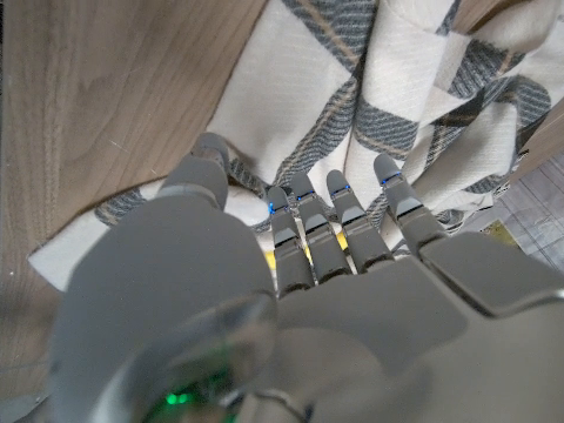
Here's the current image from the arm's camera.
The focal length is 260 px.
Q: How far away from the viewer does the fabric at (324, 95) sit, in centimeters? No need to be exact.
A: 22 cm
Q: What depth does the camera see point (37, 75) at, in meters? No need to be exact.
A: 0.16 m
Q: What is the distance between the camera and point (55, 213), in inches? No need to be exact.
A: 9 in
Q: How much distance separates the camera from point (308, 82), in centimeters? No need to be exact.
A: 20 cm
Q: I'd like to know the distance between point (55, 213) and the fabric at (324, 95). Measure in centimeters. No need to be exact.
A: 24 cm
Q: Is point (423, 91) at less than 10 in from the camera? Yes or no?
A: yes
